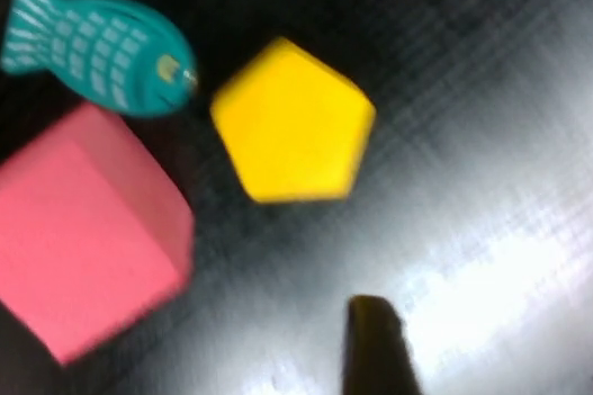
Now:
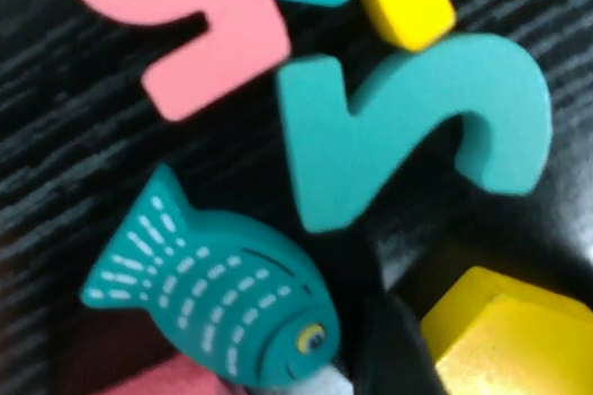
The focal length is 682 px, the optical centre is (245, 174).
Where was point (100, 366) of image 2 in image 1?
[21, 121]
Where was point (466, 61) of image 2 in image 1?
out of view
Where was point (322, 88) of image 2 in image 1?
out of view
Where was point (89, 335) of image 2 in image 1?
[7, 99]
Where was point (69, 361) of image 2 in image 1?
out of view
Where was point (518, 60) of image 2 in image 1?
out of view
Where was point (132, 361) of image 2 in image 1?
[42, 114]
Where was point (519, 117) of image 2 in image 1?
out of view
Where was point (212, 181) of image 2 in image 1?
out of view
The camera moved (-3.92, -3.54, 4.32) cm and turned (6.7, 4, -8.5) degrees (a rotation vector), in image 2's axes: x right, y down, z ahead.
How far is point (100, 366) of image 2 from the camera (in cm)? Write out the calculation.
In image 1: (21, 121)
Lens distortion: small
Without the rotation = (21, 121) rotated by (-6.7, -4, 8.5) degrees = (-27, 164)
Disparity in y = 164 - 366 = -202 px
Pixels from centre = 164 - 174 = -10 px
Depth = (focal length · move down - pixels from centre · move ahead) / disparity = (682 · (-3.54) - (-10) · 4.32) / (-202) = (-2414.28 - (-43.2)) / (-202) = -2371.08 / (-202) = 11.7 cm
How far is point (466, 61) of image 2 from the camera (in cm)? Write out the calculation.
In image 1: out of view, so can't triangulate
Depth ≈ 9.9 cm
